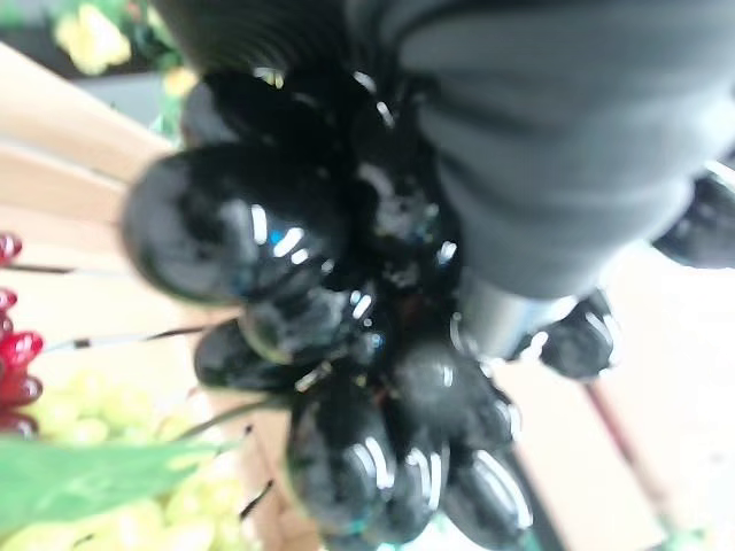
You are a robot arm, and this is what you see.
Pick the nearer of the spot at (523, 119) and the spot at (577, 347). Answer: the spot at (523, 119)
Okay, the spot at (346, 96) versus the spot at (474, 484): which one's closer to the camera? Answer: the spot at (346, 96)
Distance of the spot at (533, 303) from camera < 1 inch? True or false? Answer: false
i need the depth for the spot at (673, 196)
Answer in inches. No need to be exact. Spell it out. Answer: two inches
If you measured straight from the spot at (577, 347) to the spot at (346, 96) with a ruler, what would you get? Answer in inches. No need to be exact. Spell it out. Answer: three inches
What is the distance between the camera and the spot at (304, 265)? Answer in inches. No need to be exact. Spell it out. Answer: two inches
